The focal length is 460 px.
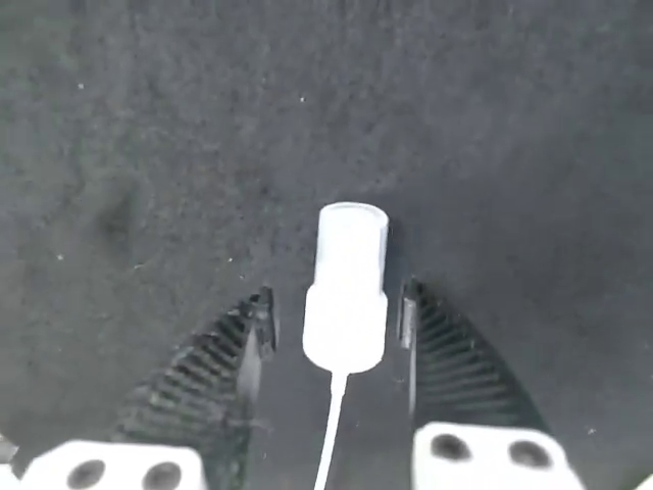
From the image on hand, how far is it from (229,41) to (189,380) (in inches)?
3.15

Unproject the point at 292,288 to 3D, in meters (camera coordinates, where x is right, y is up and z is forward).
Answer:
(-0.013, -0.013, 0.144)

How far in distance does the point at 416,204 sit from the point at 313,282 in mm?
40

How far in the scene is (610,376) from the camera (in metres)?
0.15

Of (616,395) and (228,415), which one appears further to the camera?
(616,395)

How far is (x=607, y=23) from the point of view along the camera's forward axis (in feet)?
0.35

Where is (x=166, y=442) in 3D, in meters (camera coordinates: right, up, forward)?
(-0.029, -0.035, 0.081)

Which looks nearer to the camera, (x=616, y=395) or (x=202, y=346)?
(x=202, y=346)

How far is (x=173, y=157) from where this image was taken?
128mm

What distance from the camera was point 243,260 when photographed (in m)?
0.14

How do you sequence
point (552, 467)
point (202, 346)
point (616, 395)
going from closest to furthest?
point (552, 467) < point (202, 346) < point (616, 395)

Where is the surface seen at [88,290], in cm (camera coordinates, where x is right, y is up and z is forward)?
(-7.9, -1.4, 14.8)

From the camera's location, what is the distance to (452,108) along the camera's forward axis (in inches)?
4.62

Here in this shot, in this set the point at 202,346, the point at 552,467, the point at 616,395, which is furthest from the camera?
the point at 616,395

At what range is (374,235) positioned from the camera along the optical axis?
12.9 cm

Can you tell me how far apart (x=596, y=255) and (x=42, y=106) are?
0.16 m

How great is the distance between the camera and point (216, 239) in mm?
138

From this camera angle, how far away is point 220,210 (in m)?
0.13

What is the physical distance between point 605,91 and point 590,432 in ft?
0.38

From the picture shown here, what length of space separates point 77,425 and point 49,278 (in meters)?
0.07

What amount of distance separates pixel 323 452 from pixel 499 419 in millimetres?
103

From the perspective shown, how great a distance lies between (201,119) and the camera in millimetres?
122

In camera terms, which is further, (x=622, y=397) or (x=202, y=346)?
(x=622, y=397)
